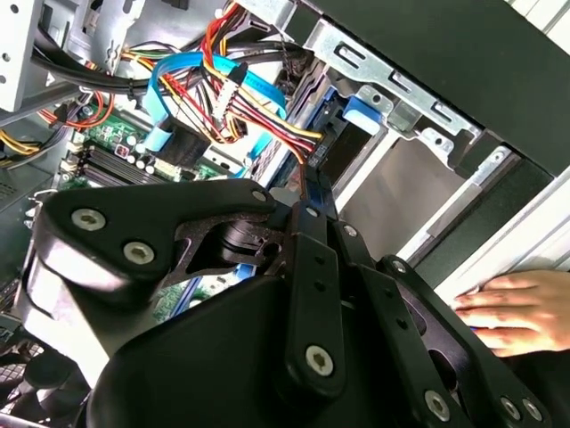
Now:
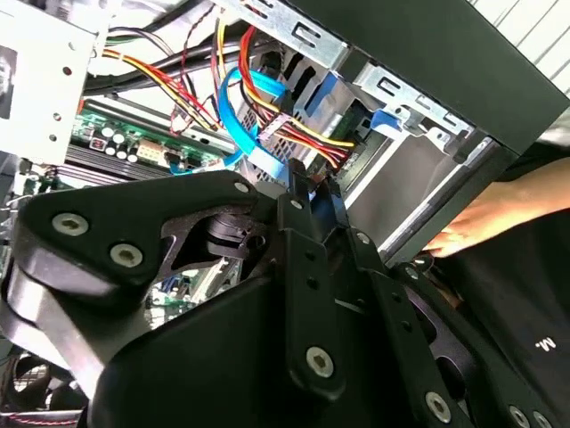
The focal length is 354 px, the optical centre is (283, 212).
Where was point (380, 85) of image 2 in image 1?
[338, 52]
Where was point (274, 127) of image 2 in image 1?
[225, 100]
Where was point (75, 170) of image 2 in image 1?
[101, 175]
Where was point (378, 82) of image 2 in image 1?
[334, 48]
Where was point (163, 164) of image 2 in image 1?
[178, 180]
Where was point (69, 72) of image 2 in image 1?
[15, 9]
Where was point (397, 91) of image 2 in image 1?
[362, 62]
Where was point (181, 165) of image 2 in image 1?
hidden
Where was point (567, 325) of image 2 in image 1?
out of view
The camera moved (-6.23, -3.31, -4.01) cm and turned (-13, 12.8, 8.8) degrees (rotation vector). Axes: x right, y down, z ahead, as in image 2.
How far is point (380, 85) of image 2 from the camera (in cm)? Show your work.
Match in image 1: (338, 52)
Lens distortion: small
Corrected for the turn = (338, 52) rotated by (13, -12.8, -8.8) degrees = (225, -59)
Disparity in x = 225 − 380 = -155 px
Pixels from centre = 225 − 283 = -58 px
Depth = (focal length × move right − pixels from centre × move ahead) ÷ disparity = (354 × (-6.23) − (-58) × (-4.01)) ÷ (-155) = (-2205.42 − 232.58) ÷ (-155) = -2438 ÷ (-155) = 15.7 cm
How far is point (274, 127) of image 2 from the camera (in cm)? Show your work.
Match in image 1: (225, 100)
Lens distortion: small
Corrected for the turn = (225, 100) rotated by (13, -12.8, -8.8) degrees = (101, 10)
Disparity in x = 101 − 274 = -173 px
Pixels from centre = 101 − 283 = -182 px
Depth = (focal length × move right − pixels from centre × move ahead) ÷ disparity = (354 × (-6.23) − (-182) × (-4.01)) ÷ (-173) = (-2205.42 − 729.82) ÷ (-173) = -2935.24 ÷ (-173) = 17.0 cm
